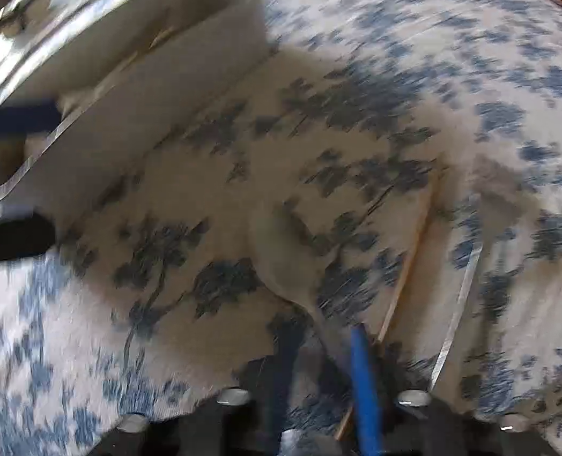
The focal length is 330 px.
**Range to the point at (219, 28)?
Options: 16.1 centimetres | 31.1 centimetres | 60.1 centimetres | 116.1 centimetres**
16.1 centimetres

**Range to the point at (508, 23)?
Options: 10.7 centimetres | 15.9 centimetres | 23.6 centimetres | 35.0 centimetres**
23.6 centimetres

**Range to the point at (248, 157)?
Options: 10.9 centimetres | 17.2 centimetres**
17.2 centimetres

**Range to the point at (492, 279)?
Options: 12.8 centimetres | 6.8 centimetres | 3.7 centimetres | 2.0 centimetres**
12.8 centimetres

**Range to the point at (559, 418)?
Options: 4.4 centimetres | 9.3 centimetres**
9.3 centimetres

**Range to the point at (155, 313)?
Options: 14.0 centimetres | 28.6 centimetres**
14.0 centimetres

